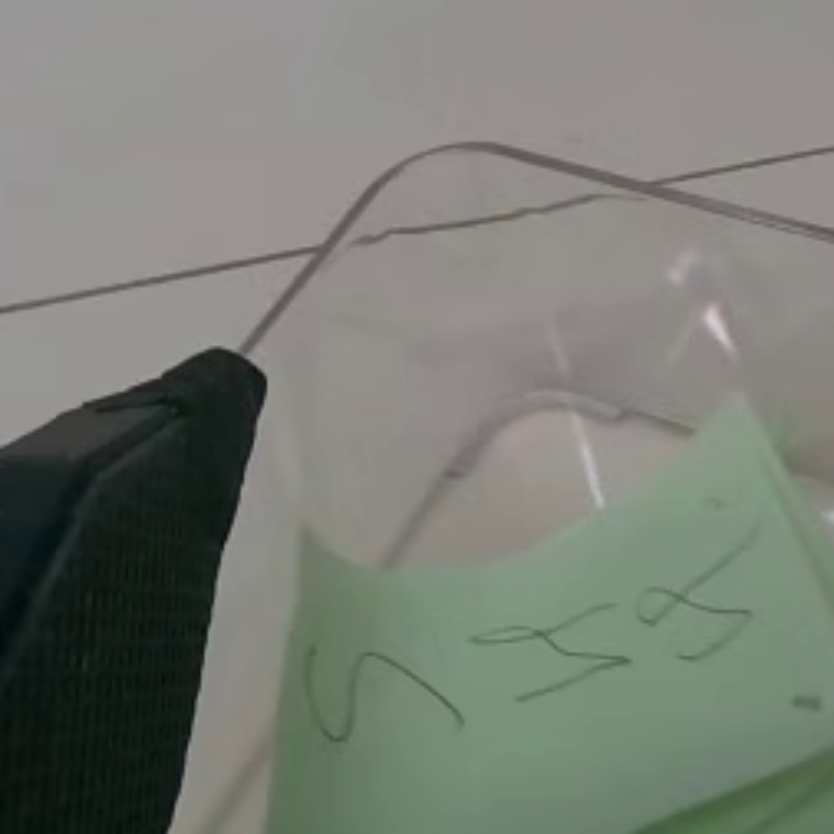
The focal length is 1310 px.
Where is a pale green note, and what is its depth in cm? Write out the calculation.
Pixel: (486, 723)
Edges: (278, 756), (816, 577)
Size in pixels = √((816 - 278)² + (756 - 577)²) = 567 px
Real size ≈ 7.4 cm
Depth = focal length × real size / size in pixels = 1310 × 7.4 / 567 = 17.1 cm
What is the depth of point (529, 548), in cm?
19.9
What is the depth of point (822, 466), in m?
0.199
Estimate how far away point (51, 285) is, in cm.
26.2
